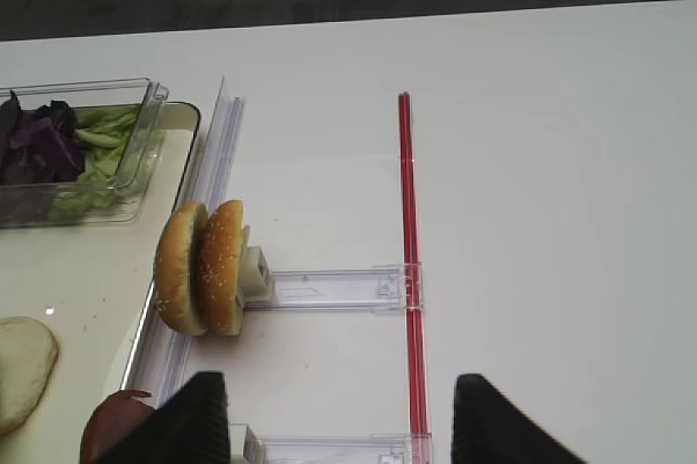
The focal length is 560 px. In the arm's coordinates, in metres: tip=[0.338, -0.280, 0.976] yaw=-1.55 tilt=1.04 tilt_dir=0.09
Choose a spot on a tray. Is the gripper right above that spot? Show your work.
Tray: at (79, 278)
Spot straight below the gripper: below the image
Error right in the image ≈ -0.230 m
Error up in the image ≈ 0.212 m
Image right, in the arm's axes = (cos(yaw), sin(yaw)) = (cos(-1.55), sin(-1.55)) = (0.021, -1.000)
Image up, in the arm's axes = (-sin(yaw), cos(yaw)) = (1.000, 0.021)
Move = error right × image right + error up × image up = -0.230 × (0.021, -1.000) + 0.212 × (1.000, 0.021) = (0.207, 0.234) m
Target = tip + move = (0.338, -0.280) + (0.207, 0.234) = (0.545, -0.046) m
Length of the move = √(0.207² + 0.234²) = 0.312 m
Lined up (within 0.02 m)? 0.312 ≥ 0.02, so no
